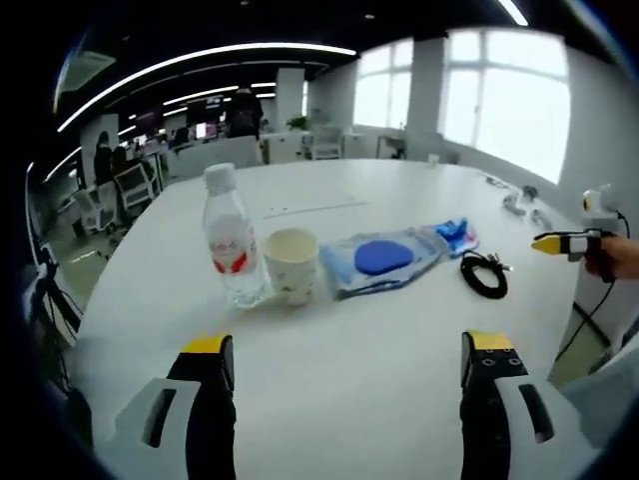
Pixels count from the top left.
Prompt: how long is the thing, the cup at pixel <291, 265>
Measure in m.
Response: Estimated 0.096 meters.

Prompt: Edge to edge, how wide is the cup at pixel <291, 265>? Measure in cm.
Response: About 5.5 centimeters across.

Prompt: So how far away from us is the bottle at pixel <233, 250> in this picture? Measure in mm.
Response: I'd say 200 millimeters.

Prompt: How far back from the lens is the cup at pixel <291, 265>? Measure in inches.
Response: It's 8.5 inches away.

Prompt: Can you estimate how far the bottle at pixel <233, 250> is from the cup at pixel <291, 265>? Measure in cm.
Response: I'd say 6.4 centimeters.

